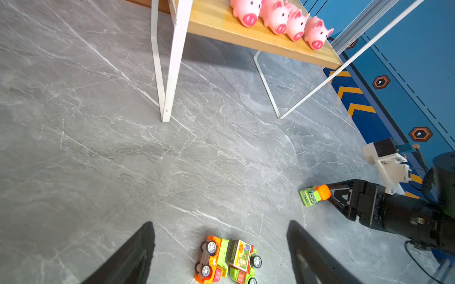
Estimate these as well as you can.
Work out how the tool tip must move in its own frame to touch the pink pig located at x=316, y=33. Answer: Right: 13.7cm, up: 11.3cm, forward: 21.0cm.
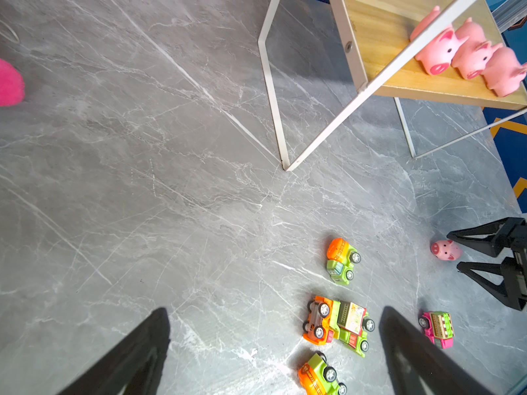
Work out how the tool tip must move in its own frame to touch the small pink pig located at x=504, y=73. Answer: Right: 23.8cm, up: 8.9cm, forward: 19.6cm.
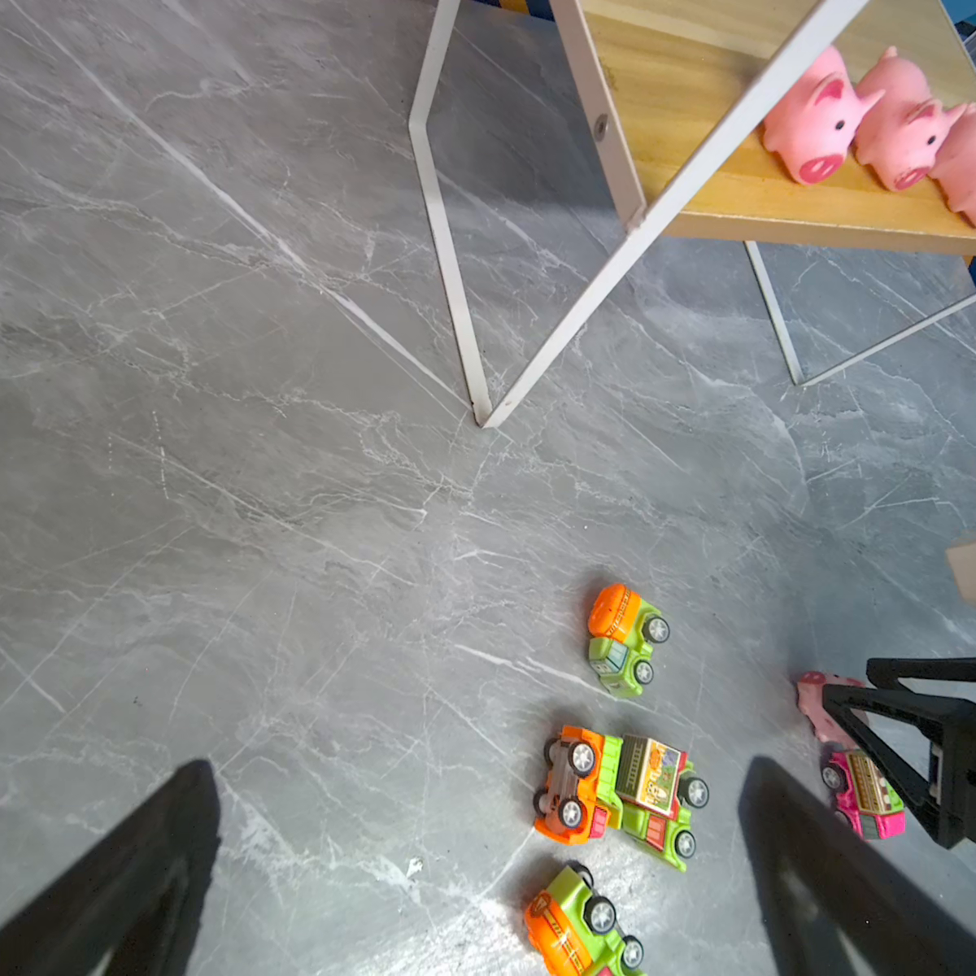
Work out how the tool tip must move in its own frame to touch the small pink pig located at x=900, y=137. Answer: Right: 16.9cm, up: 10.4cm, forward: 19.4cm.
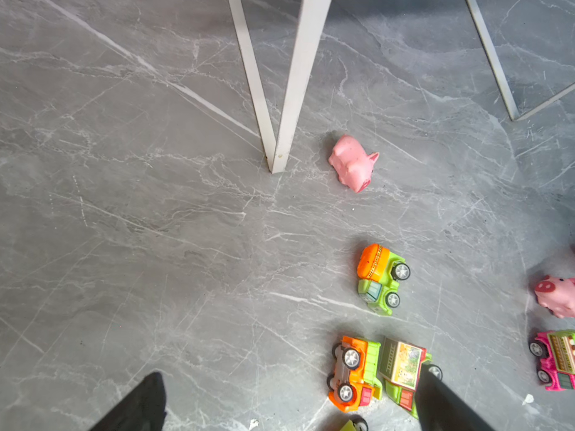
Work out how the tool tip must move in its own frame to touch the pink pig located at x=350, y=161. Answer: Right: 4.8cm, up: 2.9cm, forward: 17.2cm.
